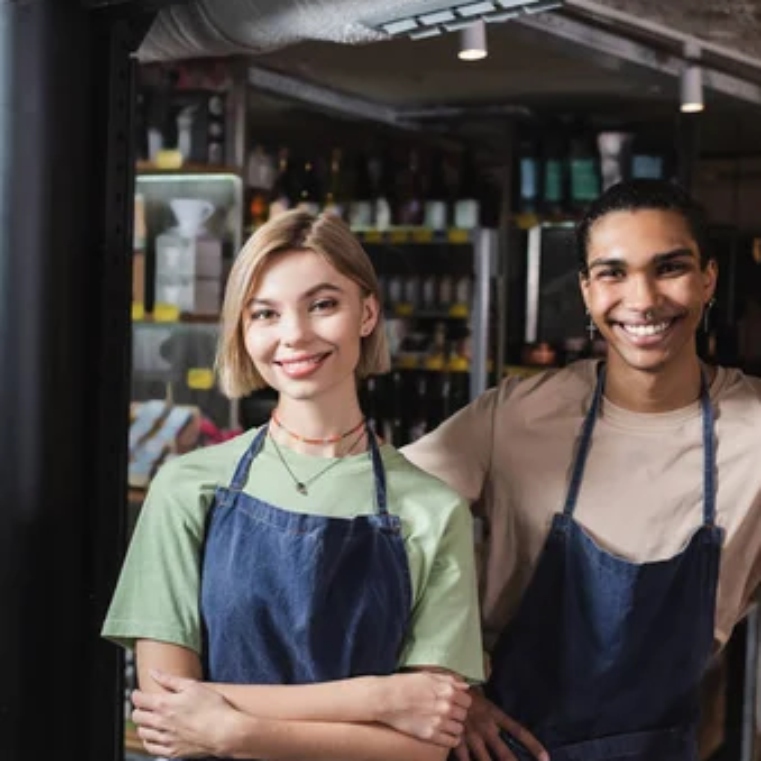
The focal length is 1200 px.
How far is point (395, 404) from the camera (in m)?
4.91
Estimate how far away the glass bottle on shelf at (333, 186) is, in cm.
546.5
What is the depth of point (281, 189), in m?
5.28
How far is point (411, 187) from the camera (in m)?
5.24
